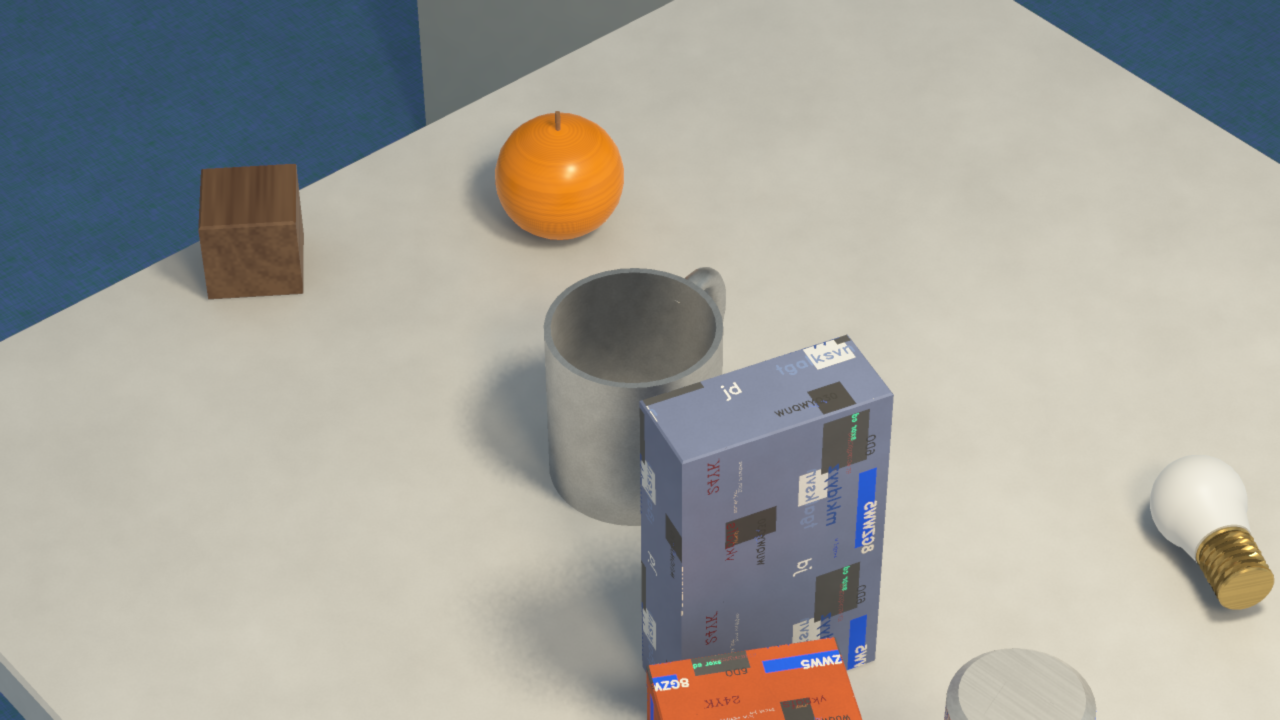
- I'd like to know which is nearer the camera: the cube near (251, 231) or the box near (766, 507).
Options: the cube | the box
- the box
- I'd like to know which is nearer the camera: the bulb near (1212, 527) or the point at (97, 120).
Options: the point at (97, 120) | the bulb near (1212, 527)
- the bulb near (1212, 527)
- I'd like to know which is nearer the camera: the mug near (623, 347) or the point at (768, 417).
Options: the mug near (623, 347) | the point at (768, 417)
- the point at (768, 417)
- I'd like to know which is nearer the camera: the point at (713, 529) or the point at (948, 109).
Options: the point at (713, 529) | the point at (948, 109)
- the point at (713, 529)
- I'd like to know which is nearer the camera: the point at (685, 242) or the point at (889, 440).
Options: the point at (685, 242) | the point at (889, 440)
- the point at (889, 440)
- distance the box near (766, 507) and the mug near (623, 347)
Options: 0.32 meters | 0.20 meters
- 0.20 meters
- What distance separates the cube near (251, 231) from the bulb near (1212, 527)?
Options: 0.22 meters | 0.46 meters
- 0.46 meters
